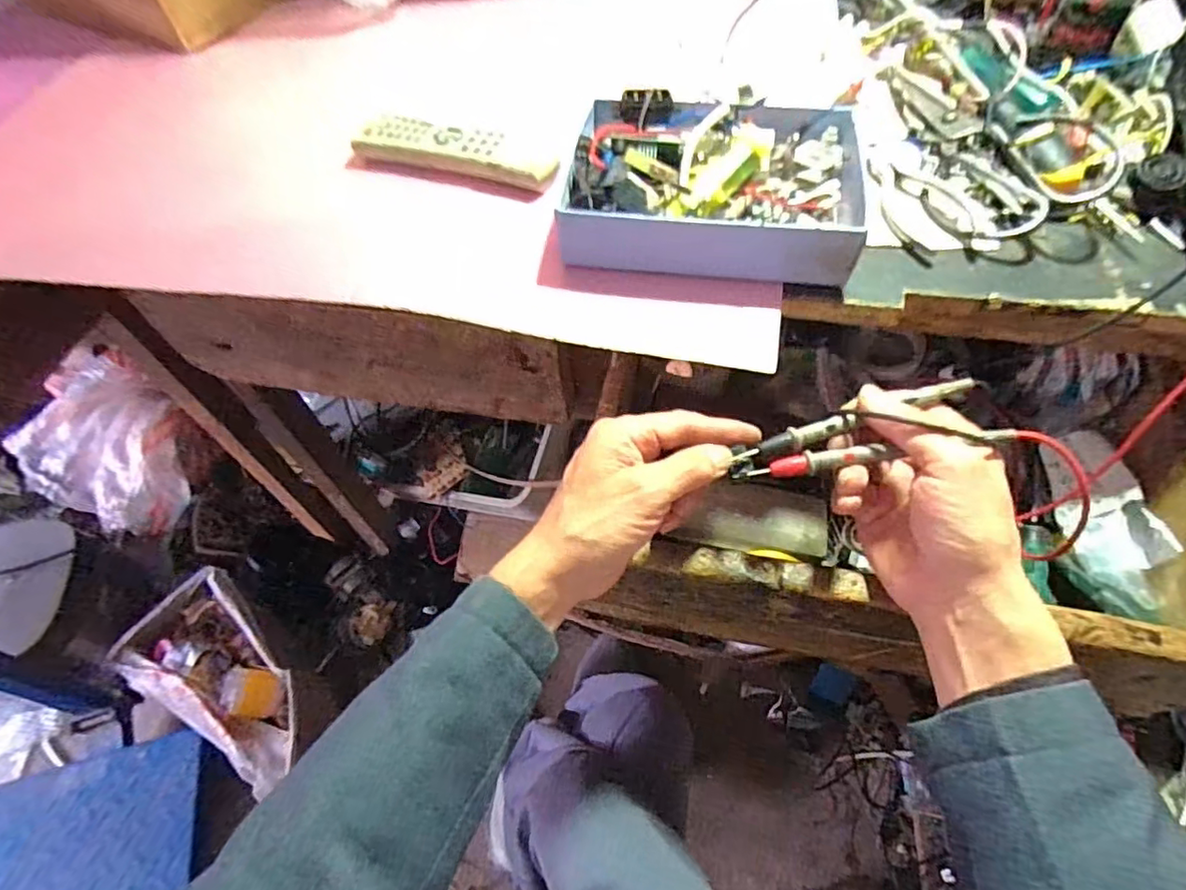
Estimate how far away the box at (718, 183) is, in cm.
38.8
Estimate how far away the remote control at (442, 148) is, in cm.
44.6
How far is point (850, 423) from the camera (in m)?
0.337
